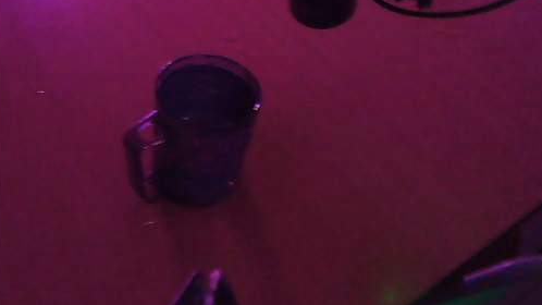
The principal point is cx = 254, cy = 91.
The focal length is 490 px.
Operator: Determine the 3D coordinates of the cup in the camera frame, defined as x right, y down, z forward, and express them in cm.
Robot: (-3.6, 2.6, 33.7)
